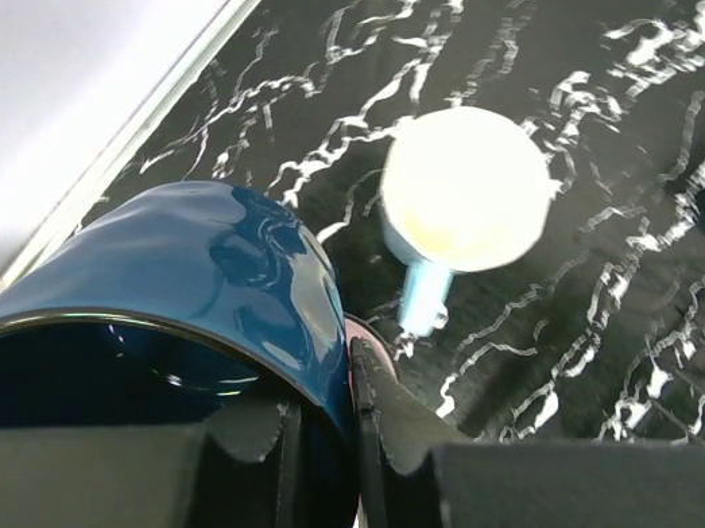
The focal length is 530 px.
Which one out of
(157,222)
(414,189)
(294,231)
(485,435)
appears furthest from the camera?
(485,435)

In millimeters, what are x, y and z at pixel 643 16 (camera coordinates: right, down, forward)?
(214, -182, 392)

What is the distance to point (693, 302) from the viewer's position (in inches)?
14.68

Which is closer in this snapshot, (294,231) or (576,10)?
(294,231)

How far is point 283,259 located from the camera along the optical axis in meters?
0.125

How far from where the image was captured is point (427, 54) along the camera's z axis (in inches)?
15.26

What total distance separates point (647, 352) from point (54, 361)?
0.372 m

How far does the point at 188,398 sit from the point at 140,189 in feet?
0.849

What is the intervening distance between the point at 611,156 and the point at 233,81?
278 mm

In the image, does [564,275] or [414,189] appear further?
[564,275]

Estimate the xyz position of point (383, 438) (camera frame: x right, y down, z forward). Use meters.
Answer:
(0.005, 0.026, 0.077)

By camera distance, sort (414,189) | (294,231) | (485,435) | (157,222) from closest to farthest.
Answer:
1. (157,222)
2. (294,231)
3. (414,189)
4. (485,435)

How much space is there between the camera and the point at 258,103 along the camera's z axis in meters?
0.383

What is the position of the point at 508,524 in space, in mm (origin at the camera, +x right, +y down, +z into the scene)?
(11, 18, 36)

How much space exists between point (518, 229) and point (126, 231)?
19.9 centimetres

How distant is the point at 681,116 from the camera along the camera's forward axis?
38.5 centimetres

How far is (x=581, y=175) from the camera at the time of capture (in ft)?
1.248

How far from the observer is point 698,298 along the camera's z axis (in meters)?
0.373

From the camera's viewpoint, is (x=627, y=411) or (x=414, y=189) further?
(x=627, y=411)

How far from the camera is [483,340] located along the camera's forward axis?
369 millimetres

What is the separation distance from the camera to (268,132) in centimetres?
38.1

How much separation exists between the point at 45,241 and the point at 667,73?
46.9 cm

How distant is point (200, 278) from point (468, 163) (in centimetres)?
19.3
